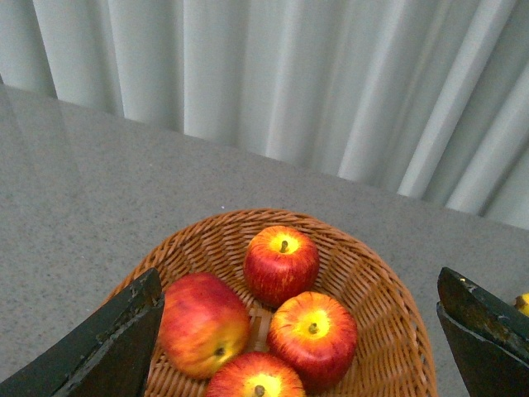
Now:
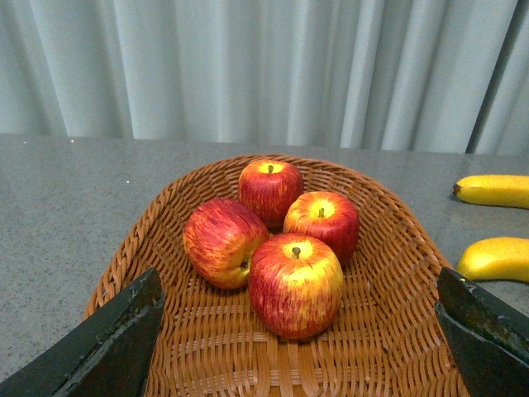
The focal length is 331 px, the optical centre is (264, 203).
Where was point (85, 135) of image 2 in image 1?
[140, 120]
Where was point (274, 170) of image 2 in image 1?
[288, 249]
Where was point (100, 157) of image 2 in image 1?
[143, 152]
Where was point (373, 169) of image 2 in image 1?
[424, 236]
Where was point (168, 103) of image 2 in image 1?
[222, 107]
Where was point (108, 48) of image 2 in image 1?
[175, 38]
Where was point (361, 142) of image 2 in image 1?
[424, 192]
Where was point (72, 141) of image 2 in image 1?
[126, 124]
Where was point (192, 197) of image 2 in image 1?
[195, 250]
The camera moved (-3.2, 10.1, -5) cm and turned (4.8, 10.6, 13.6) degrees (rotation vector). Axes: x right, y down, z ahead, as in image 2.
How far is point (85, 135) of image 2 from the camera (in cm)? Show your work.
In image 1: (140, 120)
Lens distortion: small
Corrected for the turn = (140, 120) rotated by (-4.8, -10.6, -13.6) degrees = (52, 184)
Disparity in y = 184 - 135 = 49 px
Pixels from centre = 184 - 203 = -19 px
Depth = (focal length * move down - pixels from centre * move ahead) / disparity = (331 * 10.1 - (-19) * (-5)) / 49 = (3343.1 - 95) / 49 = 3248.1 / 49 = 66.3 cm
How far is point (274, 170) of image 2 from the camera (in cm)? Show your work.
In image 1: (288, 249)
Lens distortion: small
Corrected for the turn = (288, 249) rotated by (-4.8, -10.6, -13.6) degrees = (241, 278)
Disparity in y = 278 - 170 = 108 px
Pixels from centre = 278 - 203 = 75 px
Depth = (focal length * move down - pixels from centre * move ahead) / disparity = (331 * 10.1 - 75 * (-5)) / 108 = (3343.1 - (-375)) / 108 = 3718.1 / 108 = 34.4 cm
